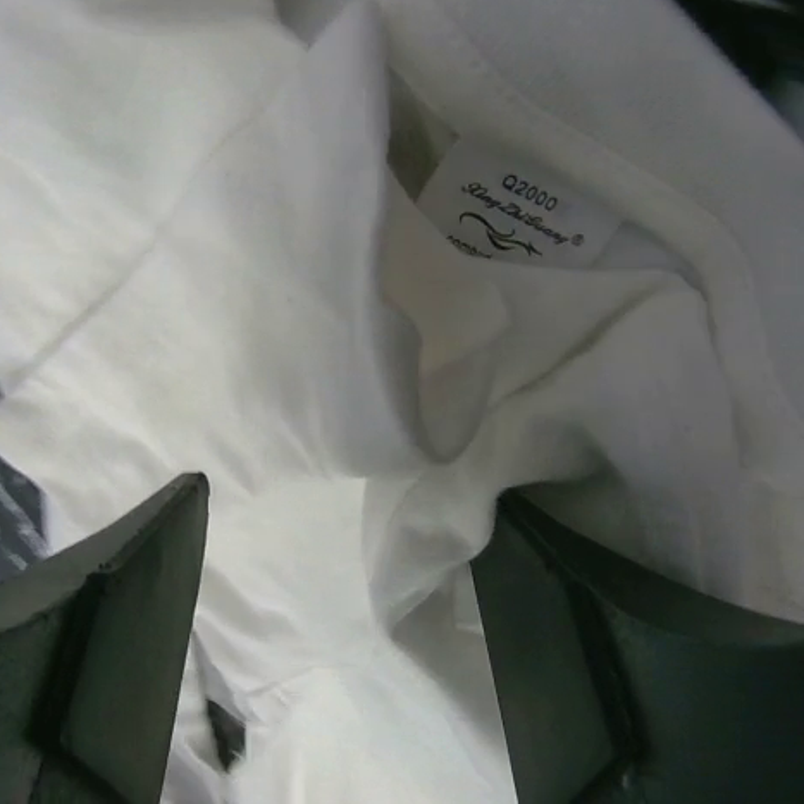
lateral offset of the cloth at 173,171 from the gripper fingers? 3.6 centimetres to the left or so.
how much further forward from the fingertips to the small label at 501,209 1.4 centimetres forward.
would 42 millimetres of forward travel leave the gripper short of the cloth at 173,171 yes
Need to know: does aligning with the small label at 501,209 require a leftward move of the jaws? no
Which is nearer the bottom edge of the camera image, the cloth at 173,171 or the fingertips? The fingertips are closer to the bottom edge than the cloth at 173,171.
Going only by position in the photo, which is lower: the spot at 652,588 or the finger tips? In the photo, the spot at 652,588 appears lower than the finger tips.
